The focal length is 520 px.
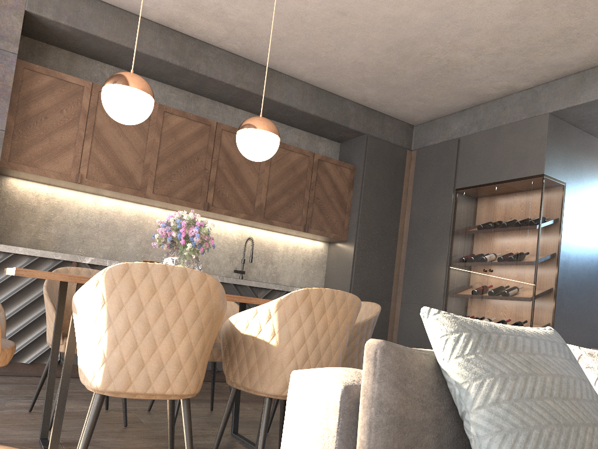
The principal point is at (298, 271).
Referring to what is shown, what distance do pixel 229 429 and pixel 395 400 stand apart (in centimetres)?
206

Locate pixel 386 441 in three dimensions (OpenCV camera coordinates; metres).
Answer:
(0.19, 0.37, 1.13)

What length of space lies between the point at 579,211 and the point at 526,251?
76 centimetres

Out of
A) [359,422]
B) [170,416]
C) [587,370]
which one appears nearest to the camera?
[359,422]

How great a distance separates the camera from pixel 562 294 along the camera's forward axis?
4762mm

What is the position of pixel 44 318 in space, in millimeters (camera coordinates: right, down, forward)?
(-1942, 355, 3939)

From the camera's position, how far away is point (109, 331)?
5.47 feet

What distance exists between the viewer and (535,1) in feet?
11.8

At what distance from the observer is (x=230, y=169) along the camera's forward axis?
5.00 meters

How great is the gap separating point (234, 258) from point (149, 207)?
39.7 inches

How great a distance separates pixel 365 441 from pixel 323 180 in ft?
15.3

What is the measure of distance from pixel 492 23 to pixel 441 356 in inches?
141

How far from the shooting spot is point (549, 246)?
4.65m

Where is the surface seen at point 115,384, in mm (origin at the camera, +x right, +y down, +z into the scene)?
(-599, 369, 1683)

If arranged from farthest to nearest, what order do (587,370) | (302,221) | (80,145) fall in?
1. (302,221)
2. (80,145)
3. (587,370)

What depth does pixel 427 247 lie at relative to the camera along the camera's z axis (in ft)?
18.5

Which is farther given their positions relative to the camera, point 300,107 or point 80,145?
point 300,107

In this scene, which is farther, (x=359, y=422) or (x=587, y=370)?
(x=587, y=370)

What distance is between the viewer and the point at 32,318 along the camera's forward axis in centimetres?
388

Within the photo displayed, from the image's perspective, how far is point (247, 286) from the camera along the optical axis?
4823mm

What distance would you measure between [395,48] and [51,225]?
11.0 feet

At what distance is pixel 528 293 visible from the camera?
4578mm

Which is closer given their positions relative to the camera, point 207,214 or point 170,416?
point 170,416
